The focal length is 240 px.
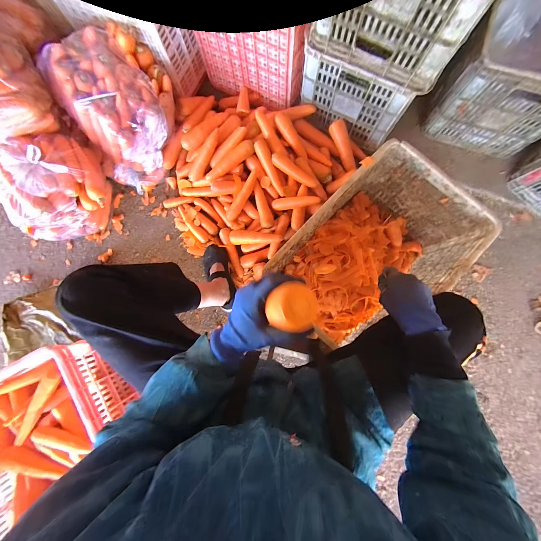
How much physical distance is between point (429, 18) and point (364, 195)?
445 mm

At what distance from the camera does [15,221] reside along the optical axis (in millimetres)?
748

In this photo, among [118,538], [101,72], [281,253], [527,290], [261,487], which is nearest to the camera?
[118,538]

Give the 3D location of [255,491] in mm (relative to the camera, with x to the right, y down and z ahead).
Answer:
(-14, 198, 212)

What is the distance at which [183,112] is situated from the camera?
34.51 inches

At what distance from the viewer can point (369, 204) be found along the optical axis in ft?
2.825

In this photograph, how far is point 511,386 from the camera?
78.7 cm

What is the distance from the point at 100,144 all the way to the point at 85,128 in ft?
0.183

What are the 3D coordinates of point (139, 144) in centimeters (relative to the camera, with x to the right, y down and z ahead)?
(-42.7, -41.0, 76.8)

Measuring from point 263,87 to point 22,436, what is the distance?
4.190ft

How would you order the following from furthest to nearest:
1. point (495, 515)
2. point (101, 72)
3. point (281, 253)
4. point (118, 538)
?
1. point (101, 72)
2. point (281, 253)
3. point (495, 515)
4. point (118, 538)

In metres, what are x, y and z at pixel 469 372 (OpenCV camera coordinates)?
(0.677, 0.348, 0.803)

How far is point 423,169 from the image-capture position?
2.037 ft

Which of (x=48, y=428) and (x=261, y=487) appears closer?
(x=261, y=487)

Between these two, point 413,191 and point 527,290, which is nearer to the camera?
point 413,191

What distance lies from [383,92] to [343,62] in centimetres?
14.1

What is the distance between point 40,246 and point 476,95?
64.00 inches

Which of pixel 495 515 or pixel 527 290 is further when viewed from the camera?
pixel 527 290

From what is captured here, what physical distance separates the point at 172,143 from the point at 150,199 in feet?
0.749

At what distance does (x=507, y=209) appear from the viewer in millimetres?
869

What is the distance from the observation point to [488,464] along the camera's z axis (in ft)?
0.955

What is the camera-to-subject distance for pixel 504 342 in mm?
803

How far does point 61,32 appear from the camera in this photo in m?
0.823
